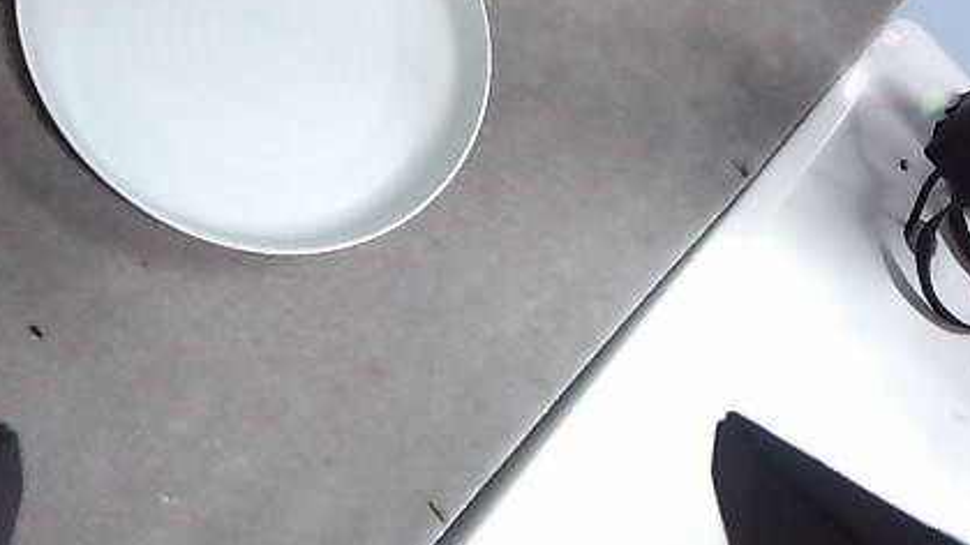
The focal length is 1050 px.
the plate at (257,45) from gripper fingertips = 306 millimeters
